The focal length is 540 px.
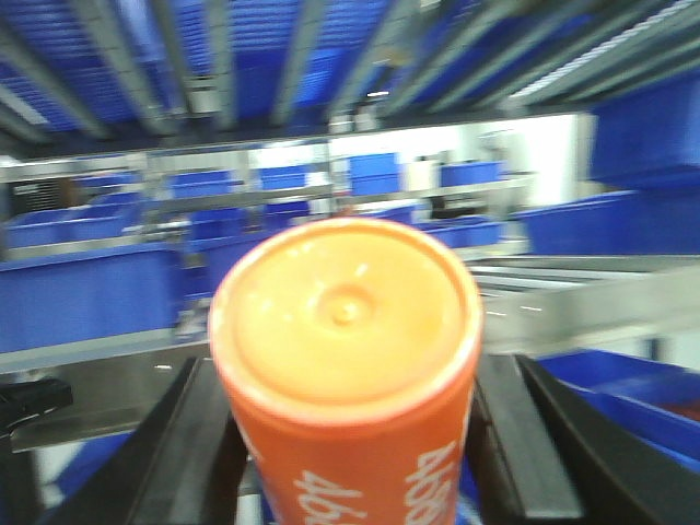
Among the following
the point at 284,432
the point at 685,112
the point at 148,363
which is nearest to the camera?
the point at 284,432

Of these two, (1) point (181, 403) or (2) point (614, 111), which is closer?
(1) point (181, 403)

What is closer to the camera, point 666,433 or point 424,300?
point 424,300

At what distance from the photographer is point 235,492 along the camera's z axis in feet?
0.329

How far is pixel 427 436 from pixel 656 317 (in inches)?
38.37

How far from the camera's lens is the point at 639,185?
129.0 centimetres

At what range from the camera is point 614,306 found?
0.891 metres

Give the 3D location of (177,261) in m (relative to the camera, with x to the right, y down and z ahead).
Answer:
(-0.331, 0.033, 1.046)

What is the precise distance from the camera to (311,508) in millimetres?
88

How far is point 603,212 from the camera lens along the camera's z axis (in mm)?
1515

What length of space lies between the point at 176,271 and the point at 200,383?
993mm

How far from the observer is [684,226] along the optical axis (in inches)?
49.59

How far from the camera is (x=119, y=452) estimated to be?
8.6cm

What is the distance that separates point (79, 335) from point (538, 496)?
102.1cm

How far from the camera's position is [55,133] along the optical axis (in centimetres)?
126.0

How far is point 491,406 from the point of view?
9.2 cm

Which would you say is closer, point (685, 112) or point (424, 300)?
point (424, 300)

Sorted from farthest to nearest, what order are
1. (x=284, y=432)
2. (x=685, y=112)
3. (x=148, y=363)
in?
(x=685, y=112) → (x=148, y=363) → (x=284, y=432)

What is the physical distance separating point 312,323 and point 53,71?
3.498 ft

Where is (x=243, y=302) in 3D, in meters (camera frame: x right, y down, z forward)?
(-0.018, 0.010, 0.091)

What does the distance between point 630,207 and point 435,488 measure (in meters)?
1.512

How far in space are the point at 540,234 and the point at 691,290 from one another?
83.7 cm

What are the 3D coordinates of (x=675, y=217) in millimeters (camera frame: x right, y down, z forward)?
(765, -65, 1281)
